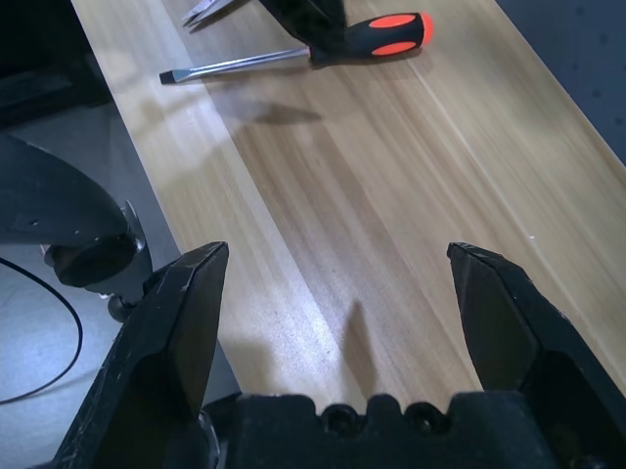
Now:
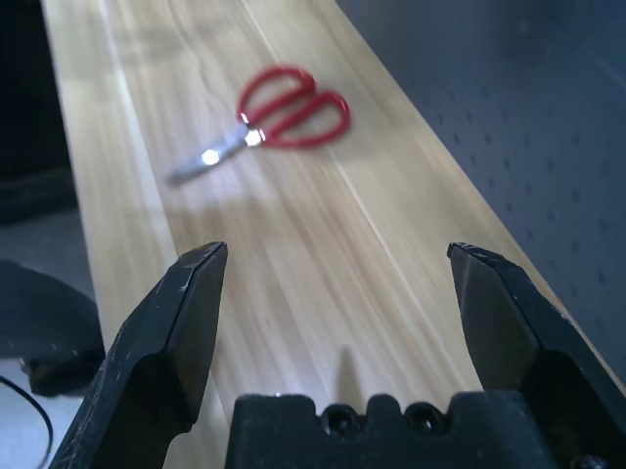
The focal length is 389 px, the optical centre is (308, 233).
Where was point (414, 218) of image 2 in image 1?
[454, 56]
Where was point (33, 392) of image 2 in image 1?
[60, 282]
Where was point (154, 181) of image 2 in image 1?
[172, 23]
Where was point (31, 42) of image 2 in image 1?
out of view
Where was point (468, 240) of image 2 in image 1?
[510, 77]
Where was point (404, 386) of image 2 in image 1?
[458, 212]
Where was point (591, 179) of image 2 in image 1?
out of view
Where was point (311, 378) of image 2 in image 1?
[369, 209]
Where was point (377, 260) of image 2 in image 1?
[420, 98]
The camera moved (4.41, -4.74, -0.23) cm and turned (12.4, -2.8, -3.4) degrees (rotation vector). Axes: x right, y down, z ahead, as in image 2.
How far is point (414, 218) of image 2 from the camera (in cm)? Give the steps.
Same point in image 1: (454, 56)
Lens distortion: small
With the camera's turn undone = (454, 56) rotated by (-12.4, 2.8, 3.4) degrees = (473, 156)
Parallax in y = 156 - 218 = -62 px
Pixels from centre = 156 - 233 = -77 px
Depth = (focal length × move down - pixels from centre × move ahead) / parallax = (389 × (-4.74) - (-77) × (-0.23)) / (-62) = (-1843.86 - 17.71) / (-62) = -1861.57 / (-62) = 30.0 cm
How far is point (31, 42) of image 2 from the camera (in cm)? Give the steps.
Same point in image 1: out of view, so can't triangulate
Depth by eye ≈ 69.5 cm
